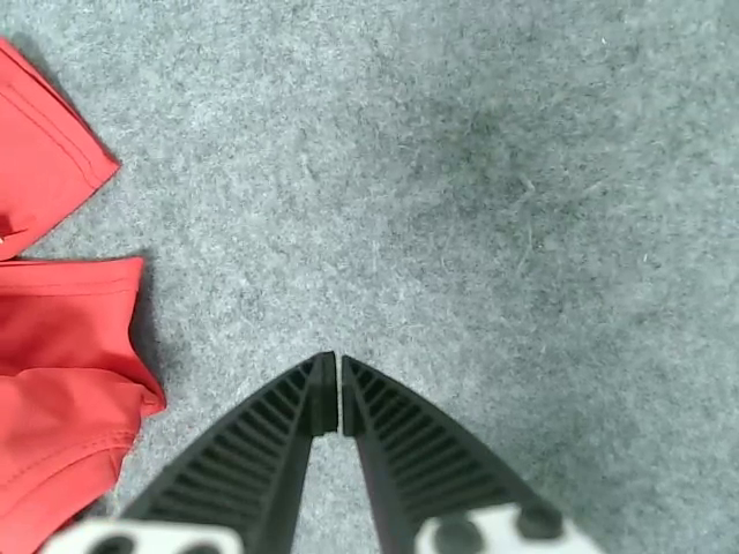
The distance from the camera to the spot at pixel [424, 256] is 25.6 cm.
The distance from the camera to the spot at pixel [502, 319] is 25.2 cm.
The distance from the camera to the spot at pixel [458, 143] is 25.4 cm.
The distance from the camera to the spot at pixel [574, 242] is 24.8 cm.
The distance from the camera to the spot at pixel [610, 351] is 24.7 cm.
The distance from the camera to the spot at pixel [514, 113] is 25.1 cm.
